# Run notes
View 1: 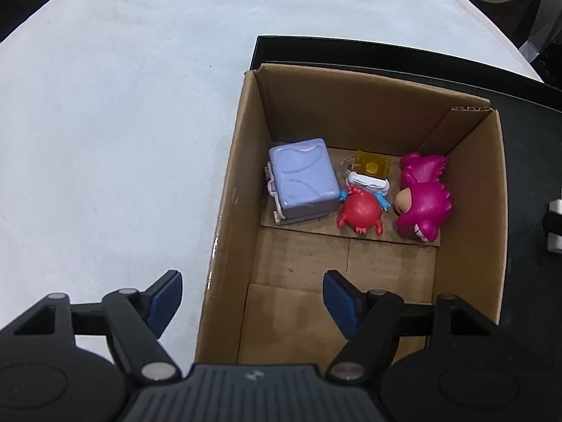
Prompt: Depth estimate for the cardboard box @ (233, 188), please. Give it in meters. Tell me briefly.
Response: The distance between the lens and the cardboard box @ (233, 188) is 0.159 metres.

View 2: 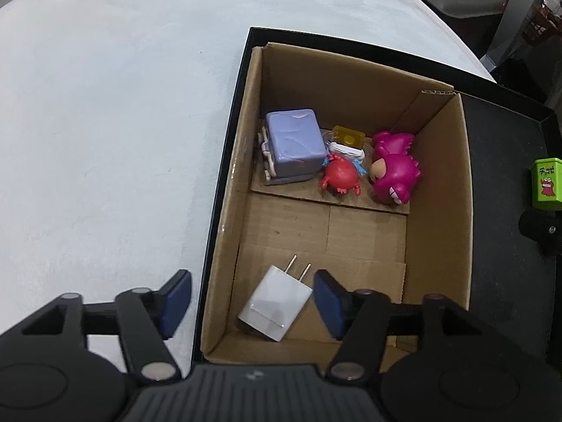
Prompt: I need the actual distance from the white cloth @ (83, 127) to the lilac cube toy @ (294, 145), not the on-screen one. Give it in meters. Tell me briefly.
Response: The distance of the white cloth @ (83, 127) from the lilac cube toy @ (294, 145) is about 0.209 metres.

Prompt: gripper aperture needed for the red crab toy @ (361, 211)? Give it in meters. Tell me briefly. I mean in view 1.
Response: The red crab toy @ (361, 211) measures 0.027 metres across.

